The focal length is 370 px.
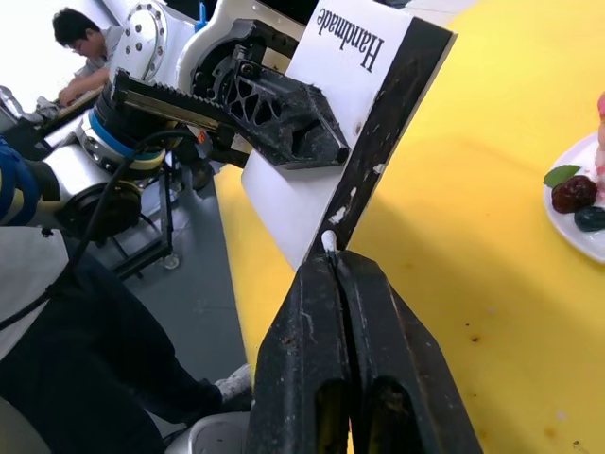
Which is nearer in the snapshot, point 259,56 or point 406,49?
point 406,49

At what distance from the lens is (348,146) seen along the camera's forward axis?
0.321 feet

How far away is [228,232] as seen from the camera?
1.045 feet

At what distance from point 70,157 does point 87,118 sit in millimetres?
38

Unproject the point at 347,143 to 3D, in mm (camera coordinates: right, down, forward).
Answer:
(12, -22, 99)

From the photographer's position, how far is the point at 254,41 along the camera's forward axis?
0.145m

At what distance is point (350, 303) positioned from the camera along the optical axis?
71 mm

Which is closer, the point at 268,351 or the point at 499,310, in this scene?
the point at 268,351

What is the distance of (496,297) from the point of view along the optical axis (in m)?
0.178

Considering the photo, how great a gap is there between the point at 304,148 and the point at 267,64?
2.44 inches

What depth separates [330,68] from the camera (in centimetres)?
11.0

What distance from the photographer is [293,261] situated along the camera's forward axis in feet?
0.381

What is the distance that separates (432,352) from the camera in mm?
65

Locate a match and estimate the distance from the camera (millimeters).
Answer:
(328,241), 102 millimeters

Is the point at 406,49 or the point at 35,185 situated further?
the point at 35,185

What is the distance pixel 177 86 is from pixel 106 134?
0.141 meters

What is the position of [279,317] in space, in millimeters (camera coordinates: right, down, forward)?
(-5, 17, 71)
